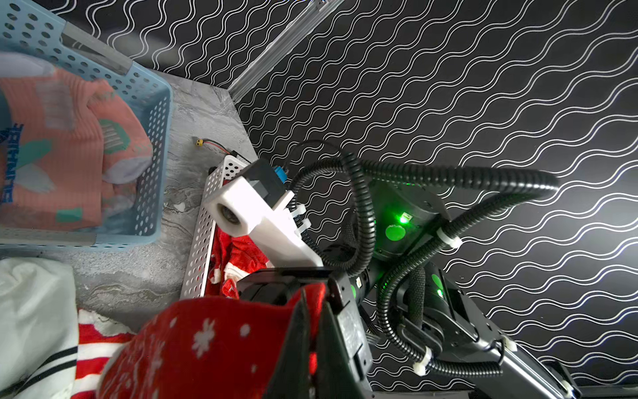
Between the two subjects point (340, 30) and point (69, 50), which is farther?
point (340, 30)

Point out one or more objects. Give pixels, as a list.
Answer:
- small cable (214,143)

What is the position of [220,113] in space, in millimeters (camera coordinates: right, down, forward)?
(-269, -203, 640)

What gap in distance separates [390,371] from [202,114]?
0.85m

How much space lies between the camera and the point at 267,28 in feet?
1.98

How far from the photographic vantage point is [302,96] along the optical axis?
66.5cm

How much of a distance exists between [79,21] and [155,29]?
11.6 centimetres

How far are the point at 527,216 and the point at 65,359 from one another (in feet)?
2.40

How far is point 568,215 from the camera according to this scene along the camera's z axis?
42.7cm

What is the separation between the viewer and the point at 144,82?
1.308ft

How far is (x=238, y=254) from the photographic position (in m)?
0.41

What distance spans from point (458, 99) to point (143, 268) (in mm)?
666

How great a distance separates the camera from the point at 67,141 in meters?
0.28

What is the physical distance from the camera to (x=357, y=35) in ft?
1.87

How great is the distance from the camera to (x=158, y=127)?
0.40 m

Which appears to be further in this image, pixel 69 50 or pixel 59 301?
pixel 69 50

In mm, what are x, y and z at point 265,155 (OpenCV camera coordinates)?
(-168, -108, 759)

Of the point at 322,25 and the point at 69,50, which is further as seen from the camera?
the point at 322,25
